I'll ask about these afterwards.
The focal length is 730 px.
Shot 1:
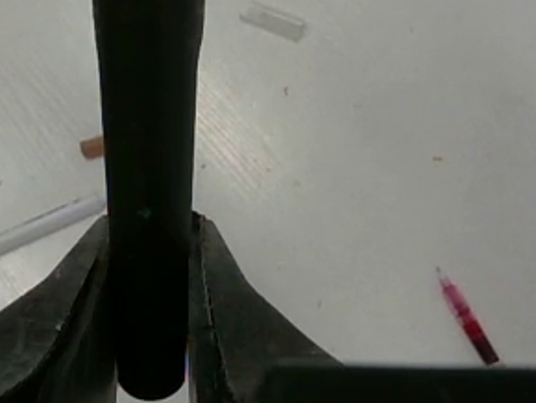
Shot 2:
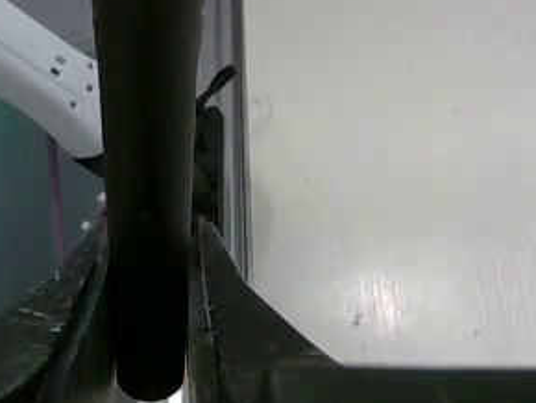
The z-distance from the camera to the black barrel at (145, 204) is 11.0 cm.
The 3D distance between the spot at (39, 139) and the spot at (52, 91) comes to 34.0 cm.
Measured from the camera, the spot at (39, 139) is 82.2 cm away.
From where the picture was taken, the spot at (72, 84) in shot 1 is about 49.9 cm away.
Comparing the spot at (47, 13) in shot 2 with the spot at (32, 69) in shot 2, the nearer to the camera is the spot at (32, 69) in shot 2.
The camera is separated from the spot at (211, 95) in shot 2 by 70.5 cm.
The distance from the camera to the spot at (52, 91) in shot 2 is 50.1 cm.
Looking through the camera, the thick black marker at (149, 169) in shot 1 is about 11.0 cm away.
